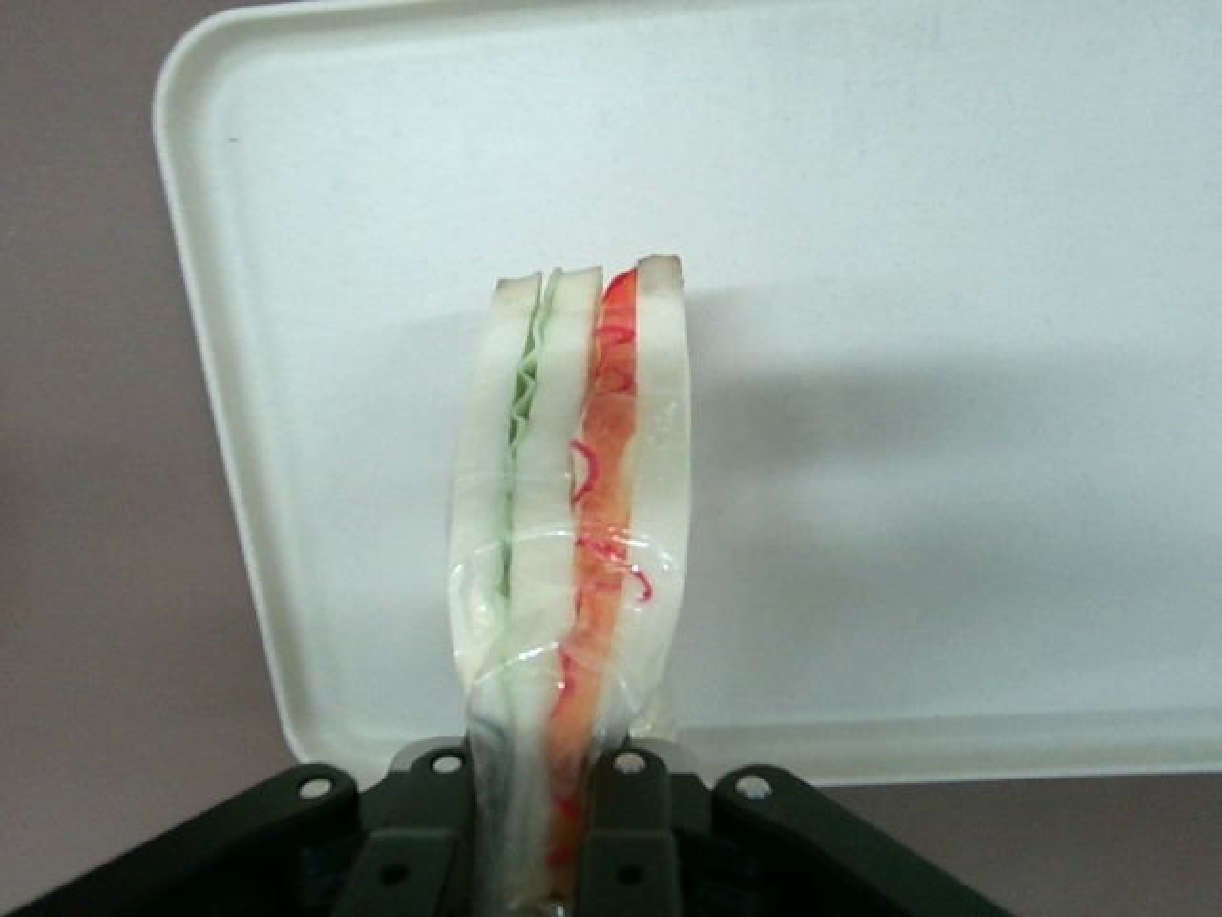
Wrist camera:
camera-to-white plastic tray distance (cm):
22.9
